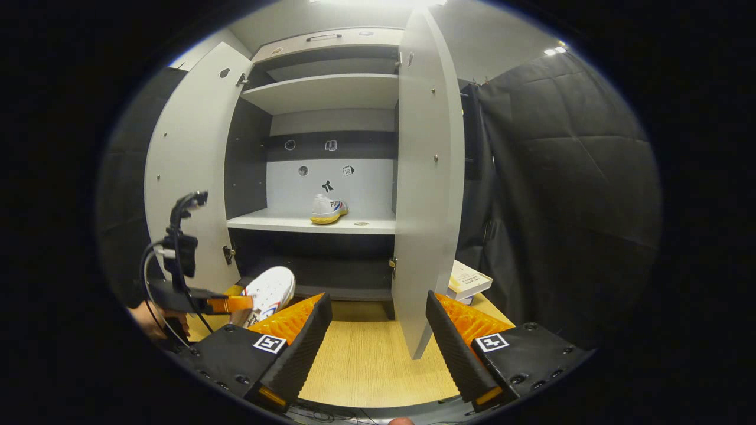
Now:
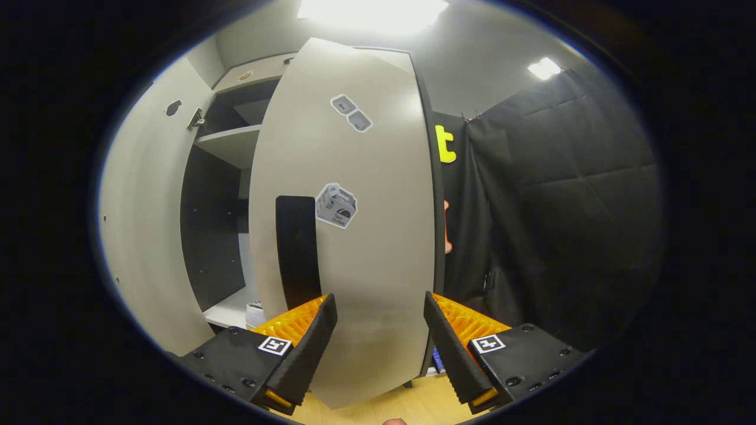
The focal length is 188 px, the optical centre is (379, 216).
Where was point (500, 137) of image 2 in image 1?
[504, 100]
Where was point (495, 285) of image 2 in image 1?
[495, 236]
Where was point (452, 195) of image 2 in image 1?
hidden
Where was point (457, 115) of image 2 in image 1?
[469, 80]
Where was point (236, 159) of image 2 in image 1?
[269, 107]
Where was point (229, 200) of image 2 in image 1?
[262, 137]
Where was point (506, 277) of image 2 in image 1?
[505, 229]
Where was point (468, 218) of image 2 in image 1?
[472, 168]
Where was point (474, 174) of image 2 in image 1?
[481, 128]
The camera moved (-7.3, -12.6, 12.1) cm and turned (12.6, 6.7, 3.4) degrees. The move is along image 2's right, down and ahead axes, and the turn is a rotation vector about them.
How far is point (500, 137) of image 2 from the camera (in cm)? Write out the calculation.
Match in image 1: (504, 100)
Lens distortion: too large to triangulate
Depth ≈ 73.9 cm
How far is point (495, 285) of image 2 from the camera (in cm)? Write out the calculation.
Match in image 1: (495, 236)
Lens distortion: too large to triangulate
Depth ≈ 81.3 cm
